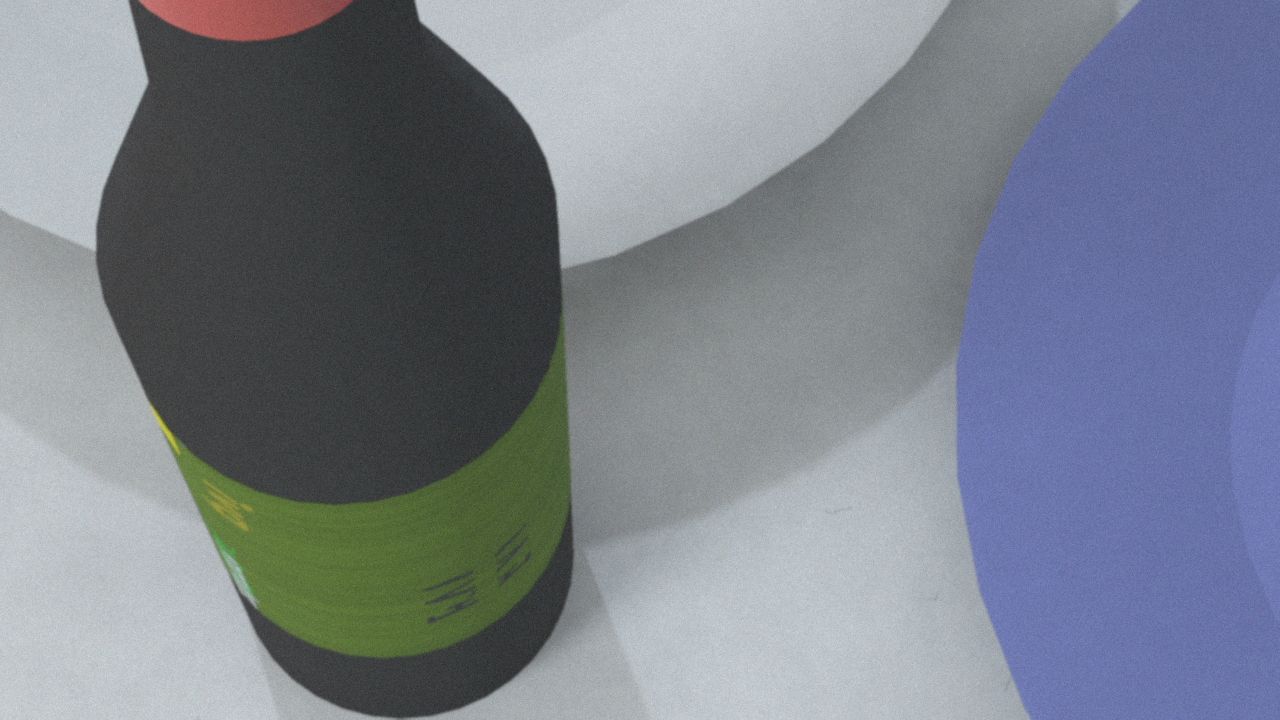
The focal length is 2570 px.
Q: Tell me the distance from the viewpoint to the surface at 530,184.
A: 326 millimeters.
Q: Say whether the surface at 222,290 is located less than 500 millimeters from the camera that shot this. Reply YES or NO.
A: YES.
Q: Quick sanity check: the surface at 1177,437 more than 700 millimeters out from the camera? Reply YES or NO.
A: NO.
Q: distance camera the surface at 1123,38
A: 482 millimeters.
Q: How far away does the surface at 1250,511 sit from the point where this was shot?
A: 462 millimeters.
Q: The surface at 1177,437 to the surface at 222,290, how far?
A: 217 millimeters.
